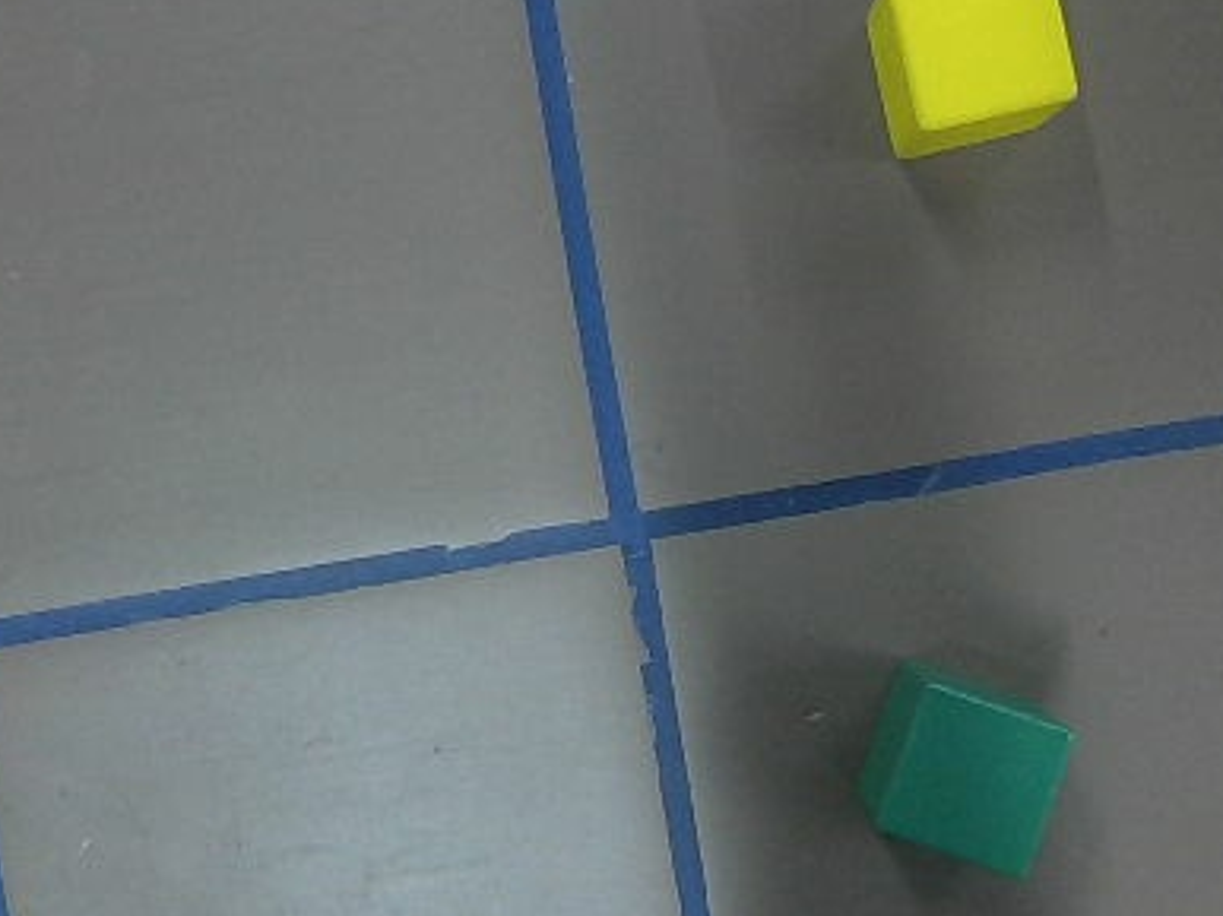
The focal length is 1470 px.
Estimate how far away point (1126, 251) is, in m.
0.49
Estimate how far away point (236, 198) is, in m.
0.50
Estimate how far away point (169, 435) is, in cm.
50.1
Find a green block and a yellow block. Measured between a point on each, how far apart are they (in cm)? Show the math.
Green block: pixel (967, 765), depth ≈ 44.9 cm
Yellow block: pixel (967, 30), depth ≈ 44.2 cm
Difference across the image ≈ 22.3 cm
Depth difference = 44.9 - 44.2 = 0.7 cm
Distance = √(difference across the image² + depth difference²) = √(22.3² + 0.7²) = 22.3 cm
